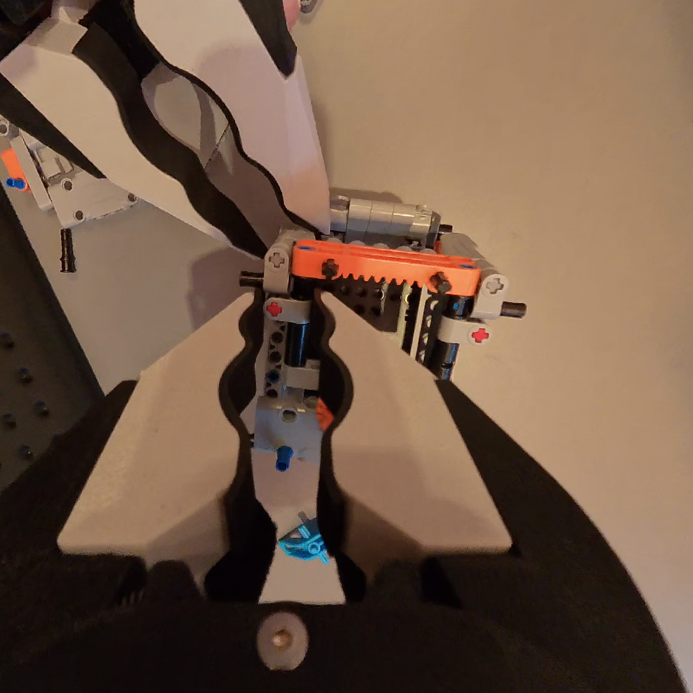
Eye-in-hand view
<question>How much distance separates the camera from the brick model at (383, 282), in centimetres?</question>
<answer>14 cm</answer>
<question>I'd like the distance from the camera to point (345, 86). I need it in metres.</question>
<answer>0.21 m</answer>
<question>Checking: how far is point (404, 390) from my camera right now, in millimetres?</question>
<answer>94 mm</answer>
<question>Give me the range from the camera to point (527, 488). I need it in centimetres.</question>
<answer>8 cm</answer>
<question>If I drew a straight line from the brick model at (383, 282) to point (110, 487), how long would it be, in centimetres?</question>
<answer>10 cm</answer>
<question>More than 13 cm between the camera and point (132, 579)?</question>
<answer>Nope</answer>
